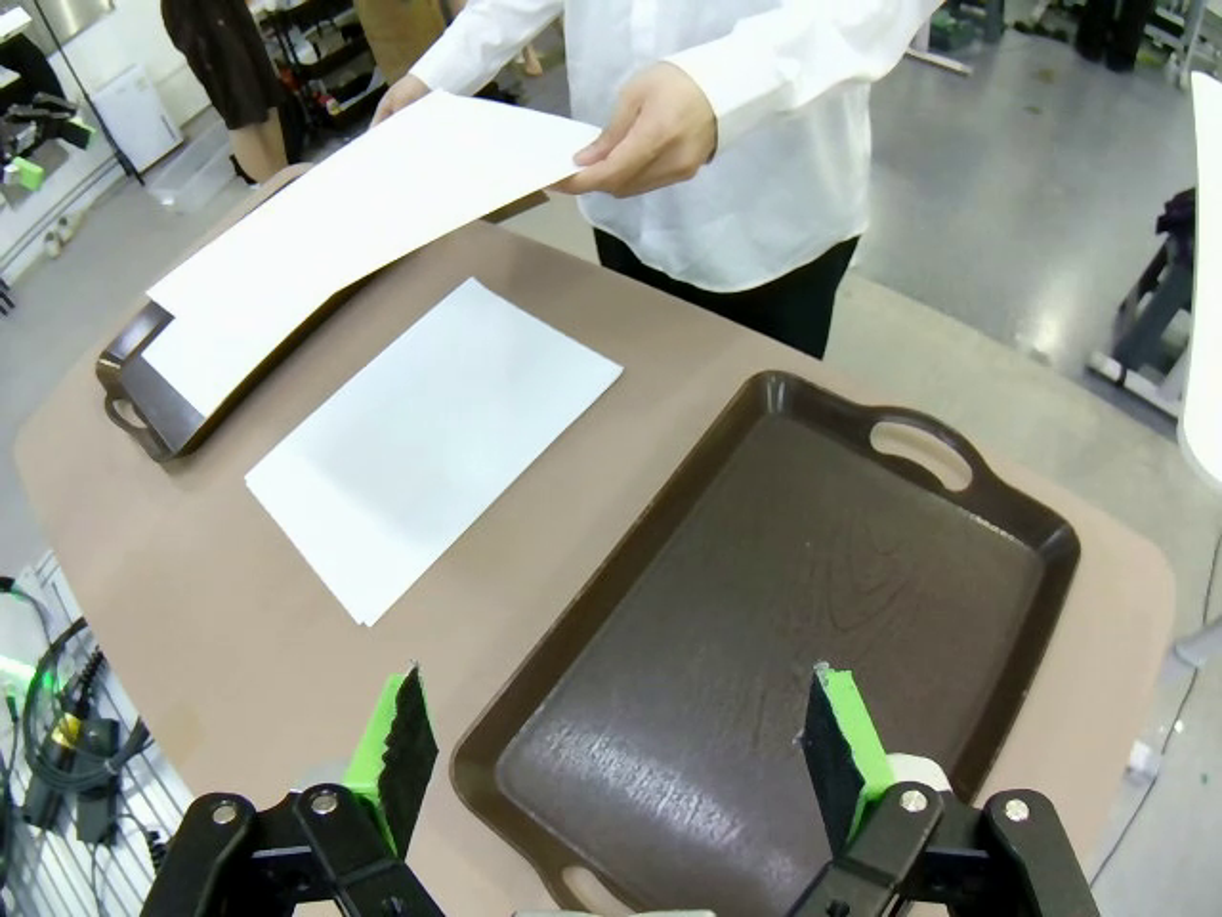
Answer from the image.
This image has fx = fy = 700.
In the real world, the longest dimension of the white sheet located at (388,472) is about 0.302 m.
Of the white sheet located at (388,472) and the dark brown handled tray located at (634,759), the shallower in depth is the dark brown handled tray.
